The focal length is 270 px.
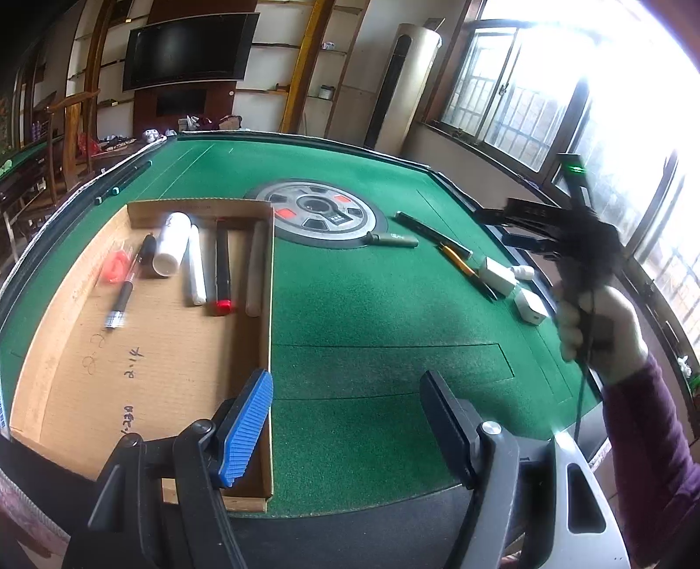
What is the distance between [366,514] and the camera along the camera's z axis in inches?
5.27

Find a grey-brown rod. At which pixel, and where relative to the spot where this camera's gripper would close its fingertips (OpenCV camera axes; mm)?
(255, 269), offset (-88, -67, 120)

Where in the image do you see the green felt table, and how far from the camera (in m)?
(371, 315), 0.266 m

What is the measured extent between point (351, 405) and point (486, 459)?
141mm

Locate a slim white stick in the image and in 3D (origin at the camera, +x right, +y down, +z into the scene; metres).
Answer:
(195, 267), at (-0.145, -0.034, 0.229)

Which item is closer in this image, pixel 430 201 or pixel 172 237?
pixel 172 237

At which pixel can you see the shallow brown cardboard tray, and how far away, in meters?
(144, 377), 0.153 meters

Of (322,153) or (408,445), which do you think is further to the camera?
(322,153)

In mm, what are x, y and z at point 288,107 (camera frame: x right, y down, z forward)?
(-499, -1710, 1875)

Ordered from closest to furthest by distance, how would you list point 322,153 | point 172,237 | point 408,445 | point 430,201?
point 408,445 → point 172,237 → point 430,201 → point 322,153

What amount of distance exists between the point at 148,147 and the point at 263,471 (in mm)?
742

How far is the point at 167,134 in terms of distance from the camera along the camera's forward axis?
5.454ft

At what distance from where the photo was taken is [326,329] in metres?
0.24

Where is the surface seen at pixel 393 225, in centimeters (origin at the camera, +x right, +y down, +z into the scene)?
(7.8, -12.6, 42.3)

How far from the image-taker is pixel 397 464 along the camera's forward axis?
16.7cm

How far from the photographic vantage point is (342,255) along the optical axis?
0.33 meters

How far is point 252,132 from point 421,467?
85.5 centimetres

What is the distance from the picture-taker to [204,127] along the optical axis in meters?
1.75

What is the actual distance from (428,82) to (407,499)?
8.377 feet

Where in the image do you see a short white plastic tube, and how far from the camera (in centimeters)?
(172, 250), 21.1 centimeters

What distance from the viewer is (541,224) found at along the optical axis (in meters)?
0.19

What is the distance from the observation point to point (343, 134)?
2093 millimetres
